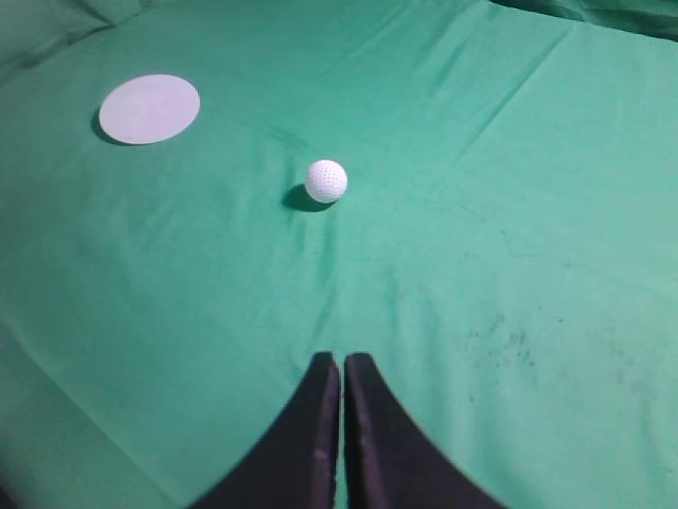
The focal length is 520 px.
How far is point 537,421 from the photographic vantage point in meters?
0.345

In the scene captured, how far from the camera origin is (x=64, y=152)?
0.605 m

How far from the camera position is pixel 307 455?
0.075 metres

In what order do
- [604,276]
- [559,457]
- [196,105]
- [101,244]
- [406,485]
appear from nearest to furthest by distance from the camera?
[406,485] → [559,457] → [604,276] → [101,244] → [196,105]

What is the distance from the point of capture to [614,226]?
1.438 ft

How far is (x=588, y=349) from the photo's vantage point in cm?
37.2

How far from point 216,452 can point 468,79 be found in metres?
0.468

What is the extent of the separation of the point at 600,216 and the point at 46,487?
47.2 centimetres

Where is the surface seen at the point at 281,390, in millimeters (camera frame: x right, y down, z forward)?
(-44, 113, 381)

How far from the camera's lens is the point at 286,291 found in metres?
0.438

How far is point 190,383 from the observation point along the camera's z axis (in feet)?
1.296

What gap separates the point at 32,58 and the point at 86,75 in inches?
3.85

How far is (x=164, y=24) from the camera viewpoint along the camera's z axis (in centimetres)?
78.0

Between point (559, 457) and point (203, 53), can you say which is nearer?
point (559, 457)

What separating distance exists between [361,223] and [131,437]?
0.826 feet

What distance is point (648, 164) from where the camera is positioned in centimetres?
47.8

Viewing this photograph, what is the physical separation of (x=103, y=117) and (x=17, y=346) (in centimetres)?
30.7

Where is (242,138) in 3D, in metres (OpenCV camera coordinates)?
(-0.111, -0.109, 0.584)

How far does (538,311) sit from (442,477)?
0.355 metres

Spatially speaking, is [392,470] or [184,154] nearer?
[392,470]

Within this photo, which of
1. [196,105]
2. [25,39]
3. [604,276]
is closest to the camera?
[604,276]

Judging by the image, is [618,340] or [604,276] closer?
[618,340]

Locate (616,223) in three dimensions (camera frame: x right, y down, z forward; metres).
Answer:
(0.231, -0.011, 0.441)
